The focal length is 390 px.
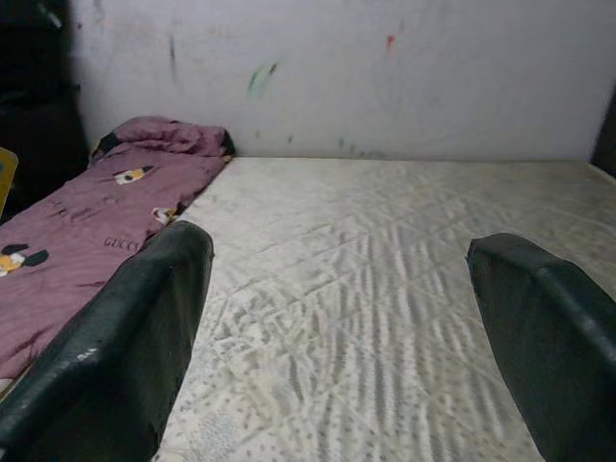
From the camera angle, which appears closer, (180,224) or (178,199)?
(180,224)

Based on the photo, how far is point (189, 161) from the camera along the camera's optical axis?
1295 mm

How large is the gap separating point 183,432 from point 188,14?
1234mm

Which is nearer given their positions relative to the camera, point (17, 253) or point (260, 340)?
point (260, 340)

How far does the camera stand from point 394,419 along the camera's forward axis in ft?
1.69

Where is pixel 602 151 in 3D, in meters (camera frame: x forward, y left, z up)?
(1.246, -0.939, 0.241)

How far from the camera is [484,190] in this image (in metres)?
1.15

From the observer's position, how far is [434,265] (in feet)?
2.68

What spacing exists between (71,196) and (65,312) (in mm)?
521

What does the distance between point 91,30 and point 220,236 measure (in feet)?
3.06

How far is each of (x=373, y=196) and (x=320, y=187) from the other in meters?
0.17

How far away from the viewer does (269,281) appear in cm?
78.4

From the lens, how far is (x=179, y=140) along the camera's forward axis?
1.36 meters

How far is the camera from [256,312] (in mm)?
706

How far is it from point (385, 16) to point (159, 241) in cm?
131.7

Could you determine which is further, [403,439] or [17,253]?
[17,253]

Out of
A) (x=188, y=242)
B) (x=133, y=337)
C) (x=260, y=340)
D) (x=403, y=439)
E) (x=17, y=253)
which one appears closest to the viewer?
(x=133, y=337)

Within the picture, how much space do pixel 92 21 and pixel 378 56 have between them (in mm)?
950

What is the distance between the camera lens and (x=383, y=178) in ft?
4.04

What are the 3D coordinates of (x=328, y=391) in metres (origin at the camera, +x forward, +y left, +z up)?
(0.557, -0.031, -0.233)

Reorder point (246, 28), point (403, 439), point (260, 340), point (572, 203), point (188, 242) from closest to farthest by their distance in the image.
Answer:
1. point (188, 242)
2. point (403, 439)
3. point (260, 340)
4. point (572, 203)
5. point (246, 28)

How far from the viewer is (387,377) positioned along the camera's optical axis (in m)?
0.57

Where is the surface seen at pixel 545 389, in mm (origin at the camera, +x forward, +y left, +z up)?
(73, -45, -30)
